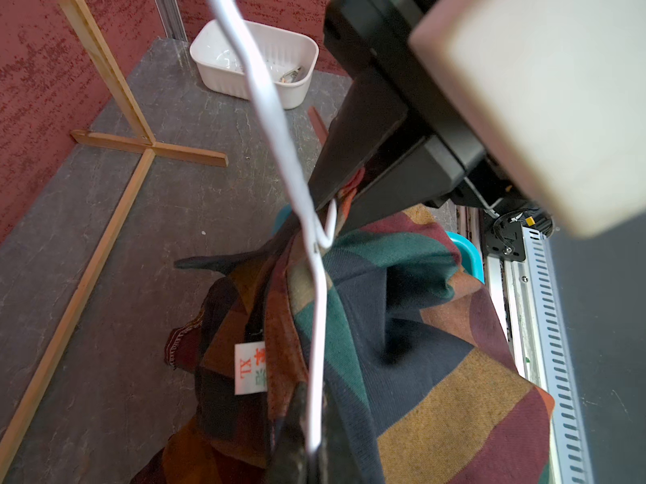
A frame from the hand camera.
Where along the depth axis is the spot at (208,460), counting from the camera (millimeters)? Looks like 203mm.
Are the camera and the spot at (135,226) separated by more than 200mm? yes
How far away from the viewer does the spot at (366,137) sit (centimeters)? 9.7cm, roughly.
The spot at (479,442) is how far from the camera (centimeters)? About 14.2cm from the camera.
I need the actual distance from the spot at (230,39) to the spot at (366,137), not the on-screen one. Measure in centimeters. ~5.3cm
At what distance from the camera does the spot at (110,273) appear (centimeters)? About 38.9cm from the camera.
